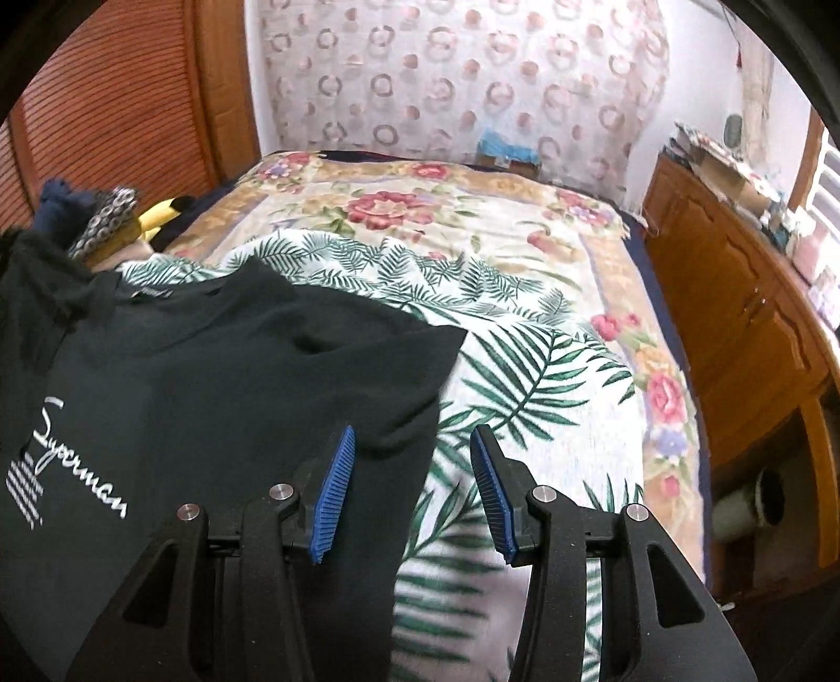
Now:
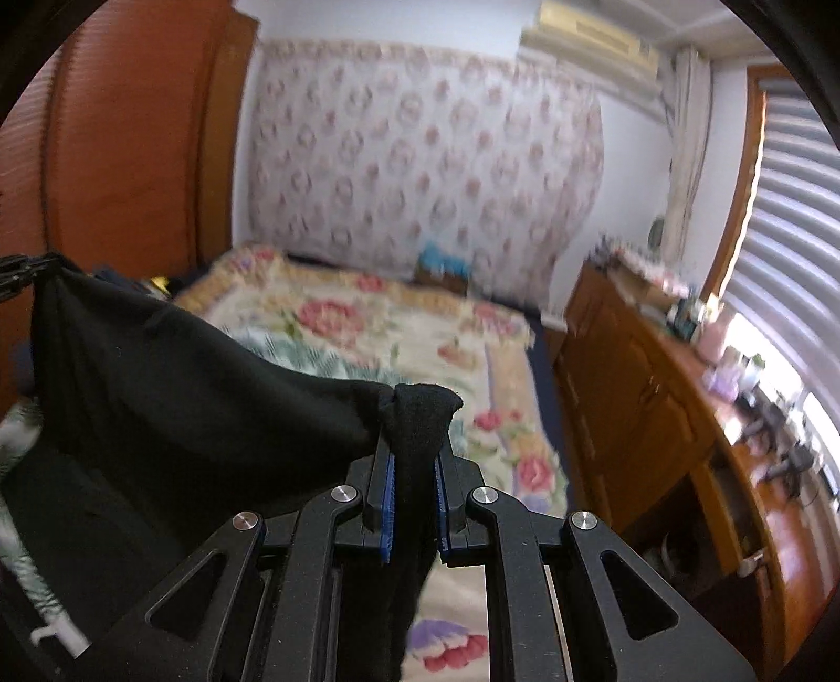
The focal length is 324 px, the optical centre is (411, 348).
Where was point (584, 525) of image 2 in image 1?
on the gripper
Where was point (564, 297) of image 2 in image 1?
[641, 192]
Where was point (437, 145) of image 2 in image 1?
[481, 29]
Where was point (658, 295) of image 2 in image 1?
[752, 194]
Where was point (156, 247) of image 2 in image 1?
[165, 175]
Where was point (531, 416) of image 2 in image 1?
[650, 323]
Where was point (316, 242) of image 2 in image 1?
[357, 144]
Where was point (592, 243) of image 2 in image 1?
[667, 134]
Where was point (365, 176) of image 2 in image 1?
[403, 68]
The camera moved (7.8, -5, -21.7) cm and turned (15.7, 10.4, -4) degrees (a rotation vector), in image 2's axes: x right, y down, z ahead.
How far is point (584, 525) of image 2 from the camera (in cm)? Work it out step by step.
Match in image 1: it moves with the camera, so can't triangulate
Depth: about 5.9 cm
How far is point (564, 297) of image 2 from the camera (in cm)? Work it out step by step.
Match in image 1: (641, 192)
Lens distortion: too large to triangulate
Depth: about 202.6 cm
